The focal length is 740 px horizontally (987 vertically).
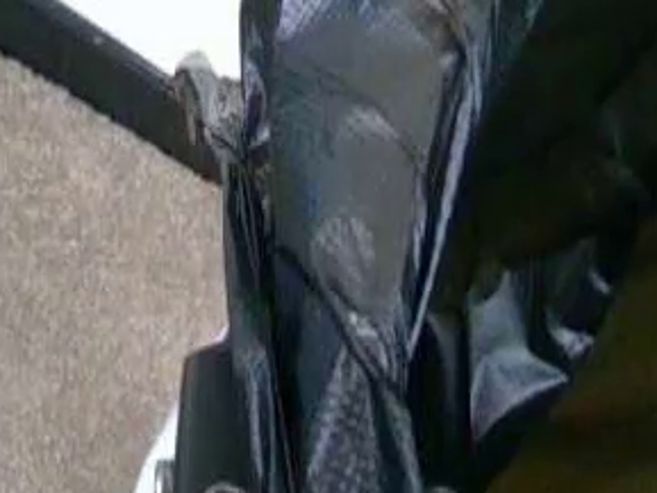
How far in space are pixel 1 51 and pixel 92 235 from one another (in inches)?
4.21

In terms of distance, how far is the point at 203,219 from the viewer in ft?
1.810

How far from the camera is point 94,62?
477 millimetres

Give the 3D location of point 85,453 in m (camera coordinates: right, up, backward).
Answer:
(-0.151, -0.096, -0.434)

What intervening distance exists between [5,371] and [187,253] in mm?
159

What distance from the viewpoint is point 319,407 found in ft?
0.311

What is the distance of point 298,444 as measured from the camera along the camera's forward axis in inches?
3.75

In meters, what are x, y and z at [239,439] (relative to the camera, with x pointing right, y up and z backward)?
(-0.013, -0.021, -0.102)

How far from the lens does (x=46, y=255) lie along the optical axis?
44.9 cm

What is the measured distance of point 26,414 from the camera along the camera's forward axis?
0.412 m

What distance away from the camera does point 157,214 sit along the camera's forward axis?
521mm

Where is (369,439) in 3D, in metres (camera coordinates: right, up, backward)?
(0.005, -0.019, -0.094)

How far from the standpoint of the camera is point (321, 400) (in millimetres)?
95

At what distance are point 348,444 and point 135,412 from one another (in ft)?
1.320

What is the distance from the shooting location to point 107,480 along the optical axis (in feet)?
1.444
